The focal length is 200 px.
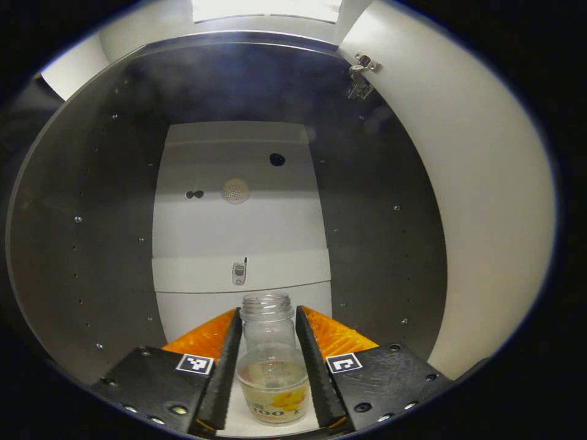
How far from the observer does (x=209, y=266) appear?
0.32m

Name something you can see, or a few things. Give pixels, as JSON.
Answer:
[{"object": "cabinet", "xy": [85, 231]}]

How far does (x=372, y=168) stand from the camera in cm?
23.7

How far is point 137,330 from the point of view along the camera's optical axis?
175 millimetres

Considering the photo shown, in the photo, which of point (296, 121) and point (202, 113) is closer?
point (202, 113)

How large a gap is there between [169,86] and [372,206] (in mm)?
418

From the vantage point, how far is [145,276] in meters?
0.25

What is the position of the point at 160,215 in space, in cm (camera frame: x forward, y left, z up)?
(31.5, 25.5, 1.0)

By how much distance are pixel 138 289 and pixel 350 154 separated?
417mm

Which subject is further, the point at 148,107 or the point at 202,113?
the point at 202,113

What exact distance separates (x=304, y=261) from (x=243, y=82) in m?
0.41

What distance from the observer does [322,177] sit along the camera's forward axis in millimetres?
390

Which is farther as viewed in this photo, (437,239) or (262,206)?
(262,206)

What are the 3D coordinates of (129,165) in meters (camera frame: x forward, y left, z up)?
(0.213, 0.249, 0.097)

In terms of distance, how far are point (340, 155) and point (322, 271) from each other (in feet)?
0.82

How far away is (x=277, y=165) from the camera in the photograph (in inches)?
15.90

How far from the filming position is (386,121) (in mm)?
189

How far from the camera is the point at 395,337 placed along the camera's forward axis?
0.598 ft
